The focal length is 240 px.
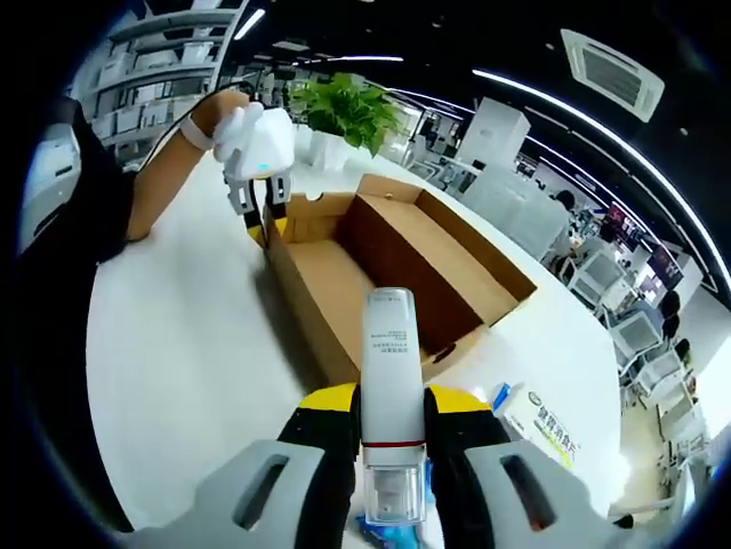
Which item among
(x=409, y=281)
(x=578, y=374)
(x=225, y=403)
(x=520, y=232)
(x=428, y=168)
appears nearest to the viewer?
(x=225, y=403)

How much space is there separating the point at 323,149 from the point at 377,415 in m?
0.765

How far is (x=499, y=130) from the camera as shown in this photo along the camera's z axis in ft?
13.388

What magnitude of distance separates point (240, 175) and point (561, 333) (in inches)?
27.10

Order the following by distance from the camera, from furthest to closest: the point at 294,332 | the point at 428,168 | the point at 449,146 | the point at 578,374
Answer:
the point at 449,146, the point at 428,168, the point at 578,374, the point at 294,332

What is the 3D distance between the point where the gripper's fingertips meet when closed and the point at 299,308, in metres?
0.155

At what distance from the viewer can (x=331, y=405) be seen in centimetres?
9.0

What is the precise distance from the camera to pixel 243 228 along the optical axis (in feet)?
1.222

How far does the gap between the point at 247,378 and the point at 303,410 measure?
0.534 feet

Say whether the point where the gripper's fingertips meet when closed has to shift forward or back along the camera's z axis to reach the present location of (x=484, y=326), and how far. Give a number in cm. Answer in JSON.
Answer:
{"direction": "forward", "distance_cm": 11.4}

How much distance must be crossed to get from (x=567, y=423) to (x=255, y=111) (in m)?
0.598

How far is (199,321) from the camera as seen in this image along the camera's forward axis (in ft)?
0.716

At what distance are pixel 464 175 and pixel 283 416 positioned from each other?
12.438 feet

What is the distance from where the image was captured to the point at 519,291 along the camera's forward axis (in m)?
0.346

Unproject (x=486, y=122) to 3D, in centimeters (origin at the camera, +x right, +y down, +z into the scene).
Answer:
(227.4, -346.8, 418.8)

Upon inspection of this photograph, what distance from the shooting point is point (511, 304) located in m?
0.323

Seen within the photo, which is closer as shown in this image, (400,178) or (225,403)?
(225,403)

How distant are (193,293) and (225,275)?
2.21 inches

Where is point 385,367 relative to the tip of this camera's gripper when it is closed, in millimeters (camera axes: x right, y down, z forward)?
(-10, -14, -21)

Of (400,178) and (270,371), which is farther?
(400,178)

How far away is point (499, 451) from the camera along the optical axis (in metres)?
0.056

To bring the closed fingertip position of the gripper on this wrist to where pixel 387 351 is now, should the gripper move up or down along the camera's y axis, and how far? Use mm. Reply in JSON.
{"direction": "up", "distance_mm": 21}

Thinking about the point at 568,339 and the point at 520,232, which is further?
the point at 520,232

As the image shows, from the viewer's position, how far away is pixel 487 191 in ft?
3.186

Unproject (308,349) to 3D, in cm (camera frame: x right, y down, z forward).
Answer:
(-8.3, 7.8, 25.2)

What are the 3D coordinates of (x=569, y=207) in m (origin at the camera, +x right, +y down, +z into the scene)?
(2.064, -0.794, 2.007)

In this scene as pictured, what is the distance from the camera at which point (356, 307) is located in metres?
0.330
